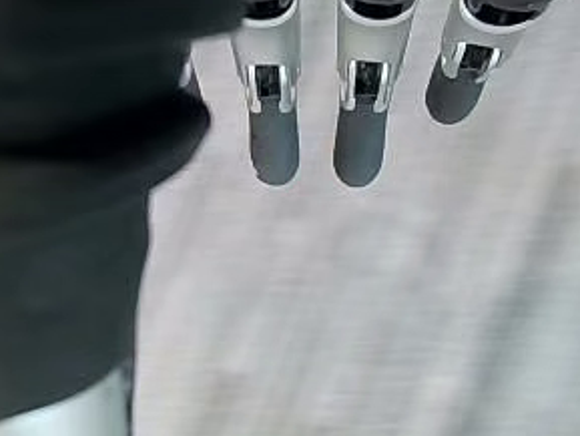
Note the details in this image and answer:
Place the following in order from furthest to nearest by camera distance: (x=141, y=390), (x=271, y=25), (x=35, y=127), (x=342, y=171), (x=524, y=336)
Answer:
(x=141, y=390)
(x=524, y=336)
(x=342, y=171)
(x=271, y=25)
(x=35, y=127)

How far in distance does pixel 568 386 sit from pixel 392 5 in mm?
478

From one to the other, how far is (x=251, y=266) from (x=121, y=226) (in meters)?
0.57

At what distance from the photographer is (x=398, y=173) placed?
0.58 metres

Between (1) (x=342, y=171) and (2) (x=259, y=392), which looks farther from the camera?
(2) (x=259, y=392)

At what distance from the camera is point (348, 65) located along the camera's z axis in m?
0.14

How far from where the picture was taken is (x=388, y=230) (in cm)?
57.7

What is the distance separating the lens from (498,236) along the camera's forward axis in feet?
1.76

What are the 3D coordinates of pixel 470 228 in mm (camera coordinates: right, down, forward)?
(165, 8, 548)

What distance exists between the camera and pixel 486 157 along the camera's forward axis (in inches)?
21.73

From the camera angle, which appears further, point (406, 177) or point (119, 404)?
point (406, 177)

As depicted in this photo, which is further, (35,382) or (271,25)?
(271,25)

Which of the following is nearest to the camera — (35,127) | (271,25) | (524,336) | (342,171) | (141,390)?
(35,127)

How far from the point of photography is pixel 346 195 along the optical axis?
59.9 centimetres

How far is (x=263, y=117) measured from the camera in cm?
14.5

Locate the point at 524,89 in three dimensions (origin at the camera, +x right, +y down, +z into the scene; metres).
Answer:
(0.217, -0.119, 0.549)

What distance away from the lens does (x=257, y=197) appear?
25.01 inches

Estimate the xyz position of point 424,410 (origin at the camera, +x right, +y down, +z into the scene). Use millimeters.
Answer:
(120, 171, 540)

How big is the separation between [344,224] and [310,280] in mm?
65

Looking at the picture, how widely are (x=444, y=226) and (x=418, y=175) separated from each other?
5.5 cm

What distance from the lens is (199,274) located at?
2.126ft

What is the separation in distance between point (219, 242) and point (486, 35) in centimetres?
53.6

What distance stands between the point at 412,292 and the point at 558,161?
17.5 centimetres
